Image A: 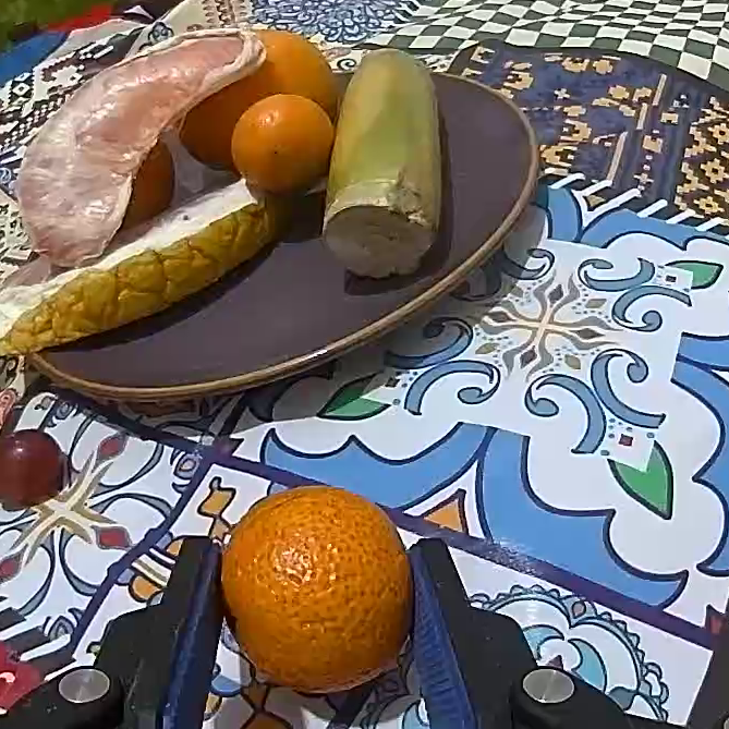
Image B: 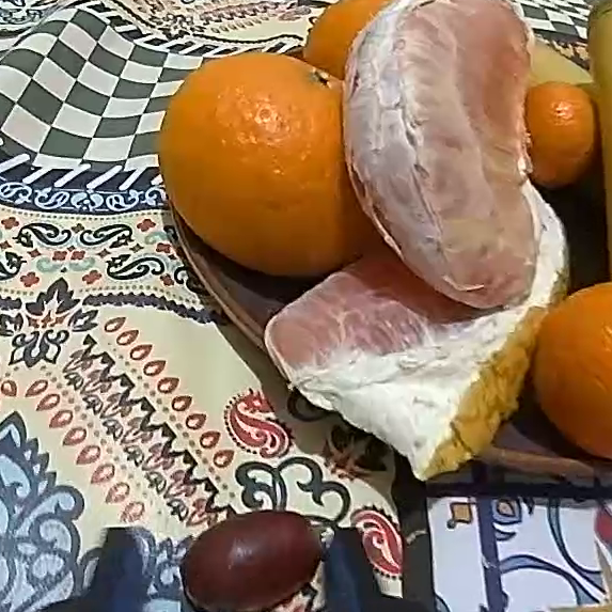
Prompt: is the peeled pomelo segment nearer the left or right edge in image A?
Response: Left.

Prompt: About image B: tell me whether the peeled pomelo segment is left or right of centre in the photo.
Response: Right.

